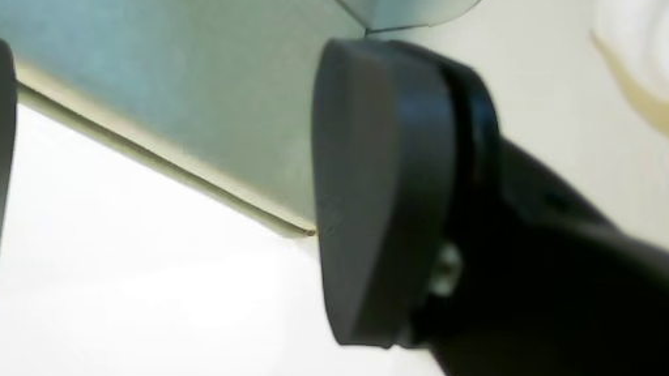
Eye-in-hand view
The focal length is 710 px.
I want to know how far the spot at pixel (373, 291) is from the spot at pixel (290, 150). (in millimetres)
About 235 mm, straight-line.

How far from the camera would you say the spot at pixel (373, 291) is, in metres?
It's 0.091 m away.

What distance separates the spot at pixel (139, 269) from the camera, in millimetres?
About 416 mm from the camera.

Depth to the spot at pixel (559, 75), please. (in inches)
The depth is 12.2 in.

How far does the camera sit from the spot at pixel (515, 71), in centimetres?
About 32.1 cm from the camera.

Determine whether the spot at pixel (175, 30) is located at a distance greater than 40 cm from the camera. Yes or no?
No

